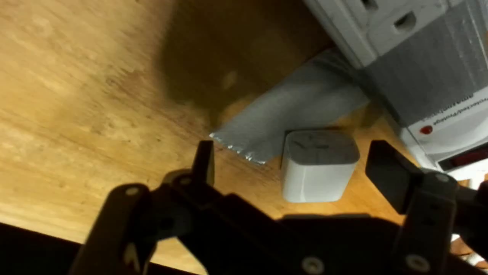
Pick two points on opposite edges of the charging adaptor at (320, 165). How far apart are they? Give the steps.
True size ~ 5.0 cm
Opposite edges: (320, 129), (320, 202)
Size in the image = 202 - 129 = 73 px
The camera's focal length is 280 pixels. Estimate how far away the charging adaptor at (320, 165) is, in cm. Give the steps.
Depth = focal length * true size / size in the image = 280 * 5.0 / 73 = 19.2 cm
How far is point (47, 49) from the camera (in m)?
0.138
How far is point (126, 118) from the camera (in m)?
0.173
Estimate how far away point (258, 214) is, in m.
0.086
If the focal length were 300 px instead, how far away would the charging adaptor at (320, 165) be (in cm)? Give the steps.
Depth = focal length * true size / size in the image = 300 * 5.0 / 73 = 20.5 cm
